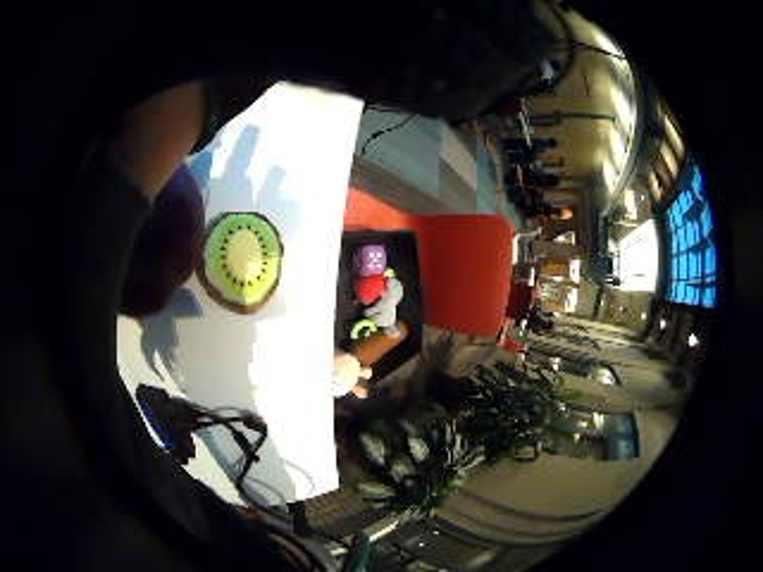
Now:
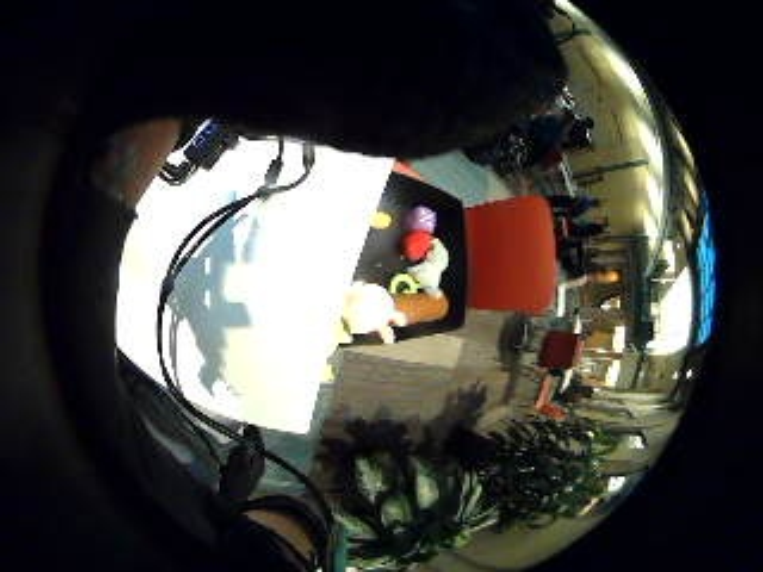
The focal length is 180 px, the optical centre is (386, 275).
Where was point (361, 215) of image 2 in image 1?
[324, 417]
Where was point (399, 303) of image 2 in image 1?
[363, 356]
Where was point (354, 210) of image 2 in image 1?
[317, 418]
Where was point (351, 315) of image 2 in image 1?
[328, 390]
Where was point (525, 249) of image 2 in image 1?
[481, 279]
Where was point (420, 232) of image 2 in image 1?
[372, 278]
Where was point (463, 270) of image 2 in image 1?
[418, 302]
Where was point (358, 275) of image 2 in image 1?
hidden
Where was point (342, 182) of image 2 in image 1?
[296, 411]
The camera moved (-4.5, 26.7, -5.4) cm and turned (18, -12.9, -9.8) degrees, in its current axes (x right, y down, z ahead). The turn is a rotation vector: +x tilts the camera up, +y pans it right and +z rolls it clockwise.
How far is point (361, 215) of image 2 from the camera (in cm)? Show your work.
In image 1: (324, 417)
Lens distortion: too large to triangulate
Depth by eye: about 18.2 cm
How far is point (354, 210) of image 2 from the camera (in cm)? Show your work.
In image 1: (317, 418)
Lens distortion: too large to triangulate
Depth by eye: about 17.9 cm
